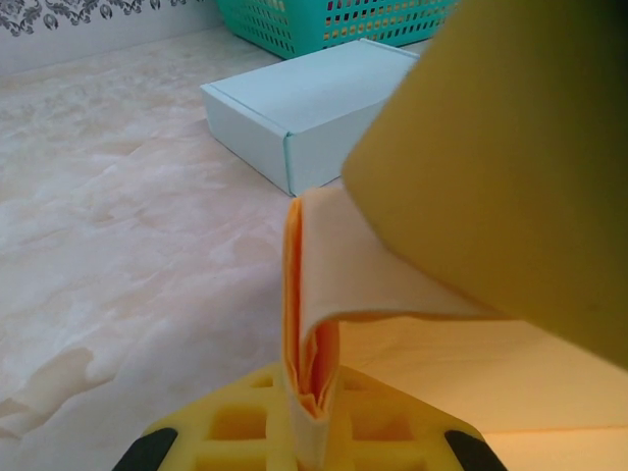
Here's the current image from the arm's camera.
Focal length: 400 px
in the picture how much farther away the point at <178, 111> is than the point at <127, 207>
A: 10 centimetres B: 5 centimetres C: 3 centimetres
A
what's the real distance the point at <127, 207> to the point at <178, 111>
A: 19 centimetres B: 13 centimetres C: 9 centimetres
B
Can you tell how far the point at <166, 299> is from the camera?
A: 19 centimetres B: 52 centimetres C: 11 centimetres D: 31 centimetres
A
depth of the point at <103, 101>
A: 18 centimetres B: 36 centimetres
B
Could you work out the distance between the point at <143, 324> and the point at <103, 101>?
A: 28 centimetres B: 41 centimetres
A
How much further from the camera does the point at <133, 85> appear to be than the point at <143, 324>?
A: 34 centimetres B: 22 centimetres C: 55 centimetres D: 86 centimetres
B
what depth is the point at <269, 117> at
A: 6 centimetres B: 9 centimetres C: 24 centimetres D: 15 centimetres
C
